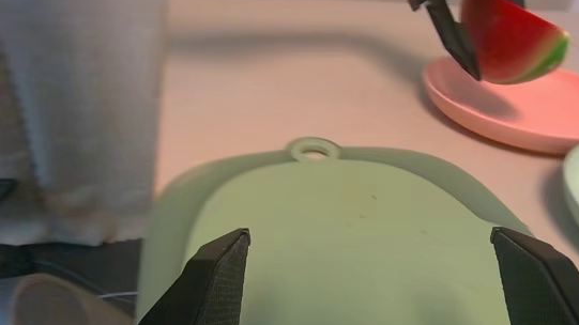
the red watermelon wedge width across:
6.3 cm.
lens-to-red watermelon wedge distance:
32.4 cm.
